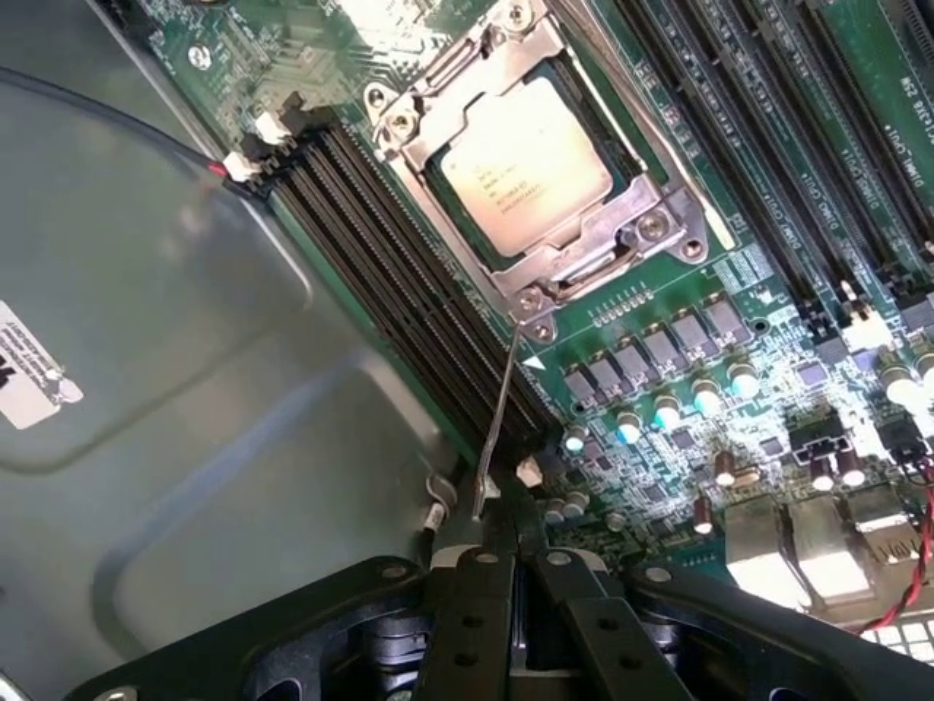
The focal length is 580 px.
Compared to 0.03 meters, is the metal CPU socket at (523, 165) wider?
yes
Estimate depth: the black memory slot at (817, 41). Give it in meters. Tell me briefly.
0.140 meters, roughly.
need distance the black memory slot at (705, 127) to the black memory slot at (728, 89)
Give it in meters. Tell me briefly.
That's roughly 0.010 meters.
